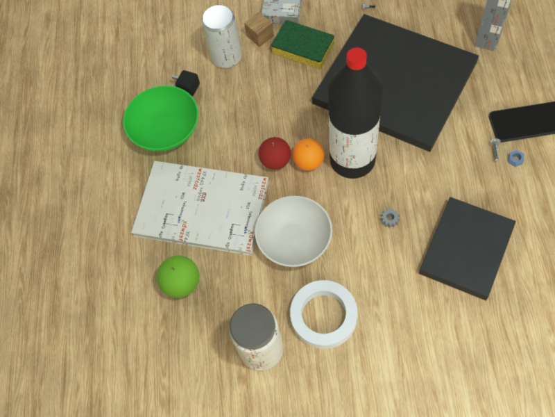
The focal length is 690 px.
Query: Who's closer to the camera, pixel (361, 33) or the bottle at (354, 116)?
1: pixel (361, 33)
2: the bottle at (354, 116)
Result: 2
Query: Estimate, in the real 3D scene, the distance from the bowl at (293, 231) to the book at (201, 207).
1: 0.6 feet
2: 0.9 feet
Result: 1
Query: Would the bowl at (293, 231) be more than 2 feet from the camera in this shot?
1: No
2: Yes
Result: 2
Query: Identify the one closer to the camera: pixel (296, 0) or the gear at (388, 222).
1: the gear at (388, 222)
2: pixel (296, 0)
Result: 1
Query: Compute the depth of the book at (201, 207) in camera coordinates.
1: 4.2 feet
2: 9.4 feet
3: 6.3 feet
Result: 1
